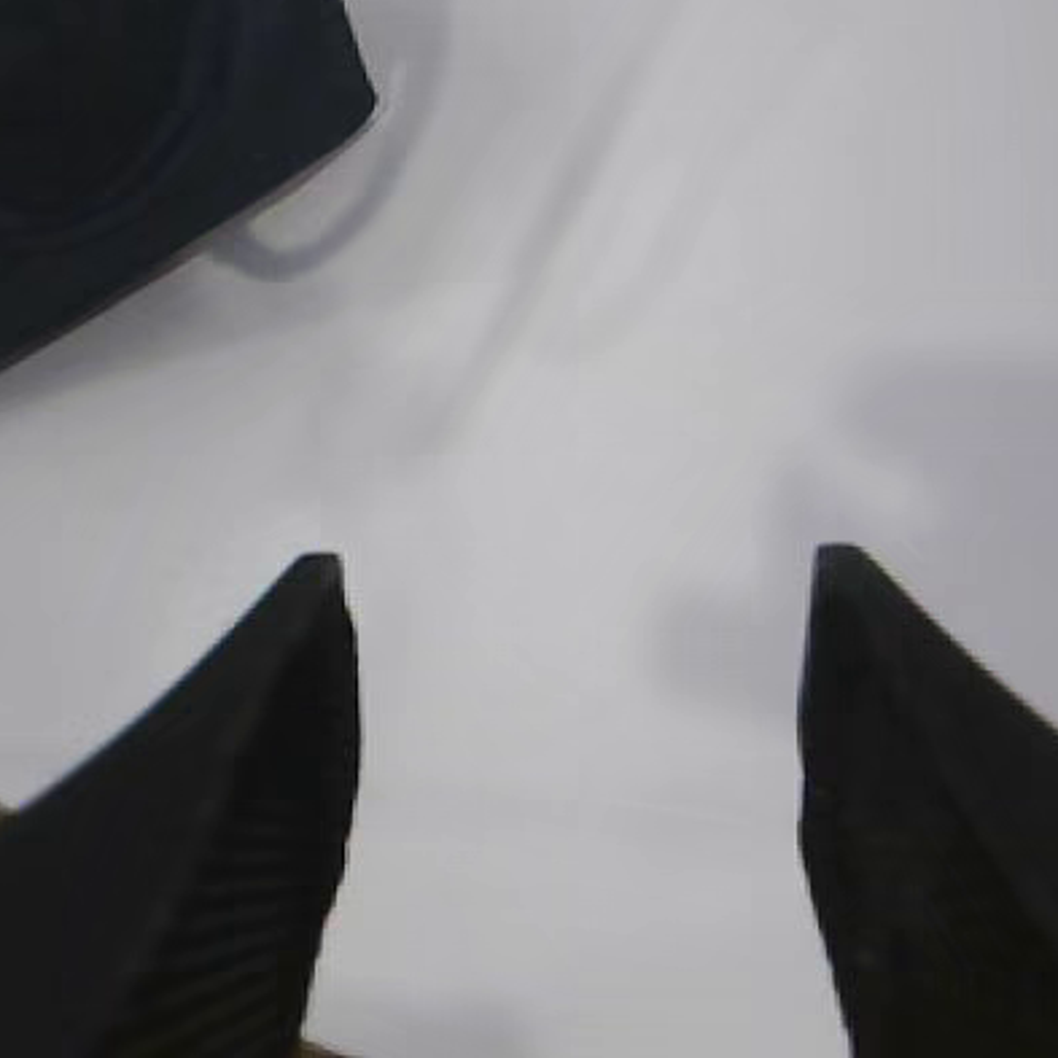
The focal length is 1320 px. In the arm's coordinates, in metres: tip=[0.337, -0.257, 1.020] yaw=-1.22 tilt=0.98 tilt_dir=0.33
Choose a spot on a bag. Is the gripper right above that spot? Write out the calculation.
Bag: pixel (36, 33)
Spot straight below the gripper: (539, 991)
Error right in the picture ≈ -0.139 m
Error up in the picture ≈ 0.232 m
Picture right, in the arm's axes = (cos(yaw), sin(yaw)) = (cos(-1.22), sin(-1.22)) = (0.344, -0.939)
Picture up, in the arm's axes = (-sin(yaw), cos(yaw)) = (0.939, 0.344)
Move = error right × picture right + error up × picture up = -0.139 × (0.344, -0.939) + 0.232 × (0.939, 0.344) = (0.170, 0.210) m
New position = tip + move = (0.337, -0.257) + (0.170, 0.210) = (0.507, -0.047) m
Distance to move = √(0.170² + 0.210²) = 0.270 m
Lined up (within 0.02 m)? 0.270 ≥ 0.02, so no
